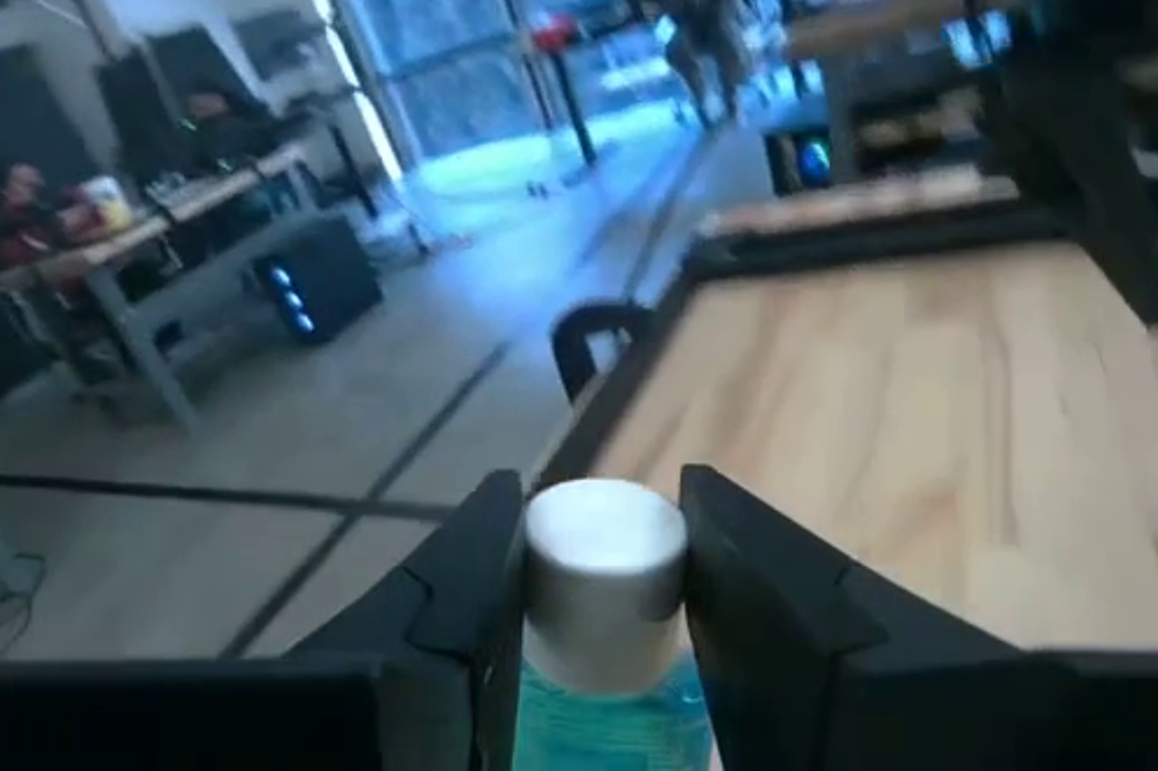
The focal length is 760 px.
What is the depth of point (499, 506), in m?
0.089
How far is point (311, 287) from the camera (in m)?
3.571
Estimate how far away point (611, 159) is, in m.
4.592
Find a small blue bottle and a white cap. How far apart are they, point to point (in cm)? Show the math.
Small blue bottle: pixel (581, 732), depth: about 9.6 cm
White cap: pixel (606, 529), depth: about 9.1 cm
Difference across the image: about 2.7 cm
Depth difference = 9.6 - 9.1 = 0.5 cm
Straight-line distance = sqrt(difference across the image^2 + depth difference^2) = sqrt(2.7^2 + 0.5^2) = 2.7 cm
